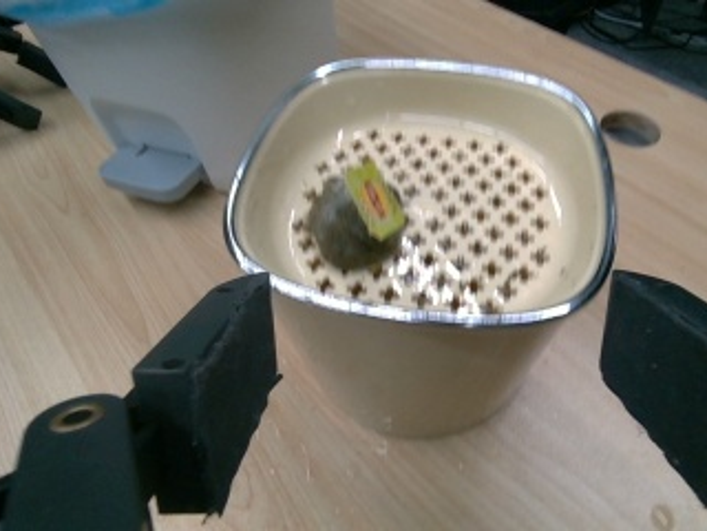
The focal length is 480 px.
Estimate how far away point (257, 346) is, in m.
0.088
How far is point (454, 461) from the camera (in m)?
0.245
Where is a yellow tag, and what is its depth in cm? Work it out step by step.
Position in the image: (376, 202)
Opposite edges: (359, 167), (391, 232)
Span in the image = √((391 - 359)² + (232 - 167)²) = 72 px
Actual span ≈ 2.8 cm
Distance from the camera = focal length · actual span / span in the image = 480 · 2.8 / 72 = 18.7 cm
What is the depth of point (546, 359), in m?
0.279
